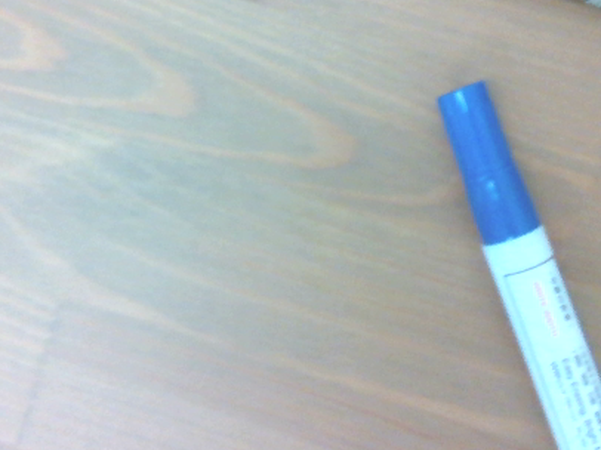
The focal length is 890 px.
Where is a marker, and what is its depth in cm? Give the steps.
Pixel: (517, 247)
Opposite edges: (512, 327), (571, 305)
Size in the image = √((571 - 512)² + (327 - 305)²) = 63 px
Physical size ≈ 1.6 cm
Distance from the camera = focal length × physical size / size in the image = 890 × 1.6 / 63 = 22.6 cm
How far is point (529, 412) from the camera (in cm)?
24.4
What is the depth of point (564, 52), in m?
0.237
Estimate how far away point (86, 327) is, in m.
0.249
